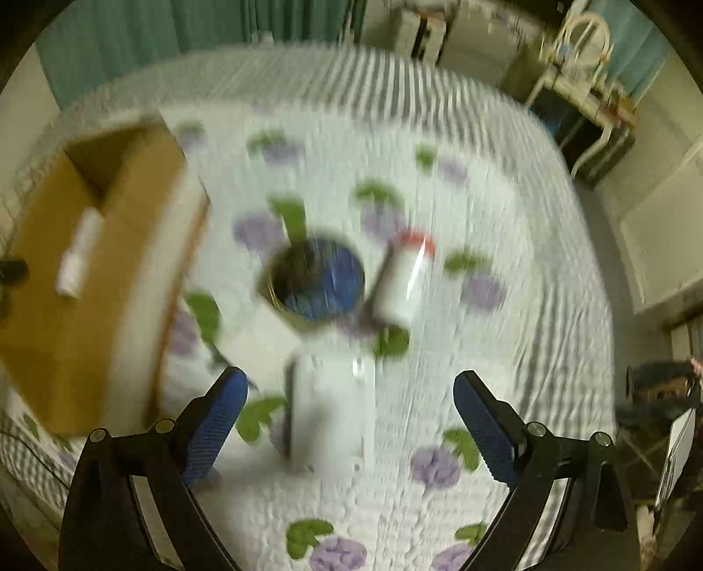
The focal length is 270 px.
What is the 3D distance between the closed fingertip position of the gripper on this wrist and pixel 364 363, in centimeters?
9.1

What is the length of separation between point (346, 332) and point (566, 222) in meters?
0.345

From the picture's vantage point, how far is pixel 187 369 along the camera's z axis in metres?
0.201

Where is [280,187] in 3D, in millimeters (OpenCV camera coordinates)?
(-73, -104, 251)

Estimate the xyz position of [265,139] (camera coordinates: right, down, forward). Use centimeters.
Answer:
(-10.1, -17.7, 26.7)

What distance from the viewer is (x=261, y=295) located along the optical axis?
0.731 feet

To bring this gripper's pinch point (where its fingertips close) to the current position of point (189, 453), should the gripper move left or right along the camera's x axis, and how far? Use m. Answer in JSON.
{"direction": "left", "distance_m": 0.049}

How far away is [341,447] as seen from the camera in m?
0.194

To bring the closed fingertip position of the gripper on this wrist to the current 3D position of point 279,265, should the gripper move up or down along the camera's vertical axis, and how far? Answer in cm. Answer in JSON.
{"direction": "up", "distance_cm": 5.8}

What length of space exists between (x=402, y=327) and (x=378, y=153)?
7.66 inches

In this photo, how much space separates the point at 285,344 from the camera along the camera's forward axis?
0.216 meters

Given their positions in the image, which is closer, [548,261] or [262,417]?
[262,417]

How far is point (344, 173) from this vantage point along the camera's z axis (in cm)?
26.3

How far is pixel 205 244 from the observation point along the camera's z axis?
0.228 m

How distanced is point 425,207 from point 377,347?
0.151m

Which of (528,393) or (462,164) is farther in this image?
(462,164)

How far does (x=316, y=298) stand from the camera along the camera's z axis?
0.709ft

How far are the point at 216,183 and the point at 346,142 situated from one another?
0.502 feet

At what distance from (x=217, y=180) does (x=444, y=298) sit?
0.264 metres

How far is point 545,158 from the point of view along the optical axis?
12.93 inches

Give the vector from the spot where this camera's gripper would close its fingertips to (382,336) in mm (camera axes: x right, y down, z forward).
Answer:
(24, 2, 95)

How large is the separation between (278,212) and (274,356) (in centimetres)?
13.3

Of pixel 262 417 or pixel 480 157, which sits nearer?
pixel 262 417

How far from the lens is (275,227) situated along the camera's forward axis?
239 millimetres

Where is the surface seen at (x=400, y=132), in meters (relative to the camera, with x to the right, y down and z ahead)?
(0.061, -0.198, 0.293)
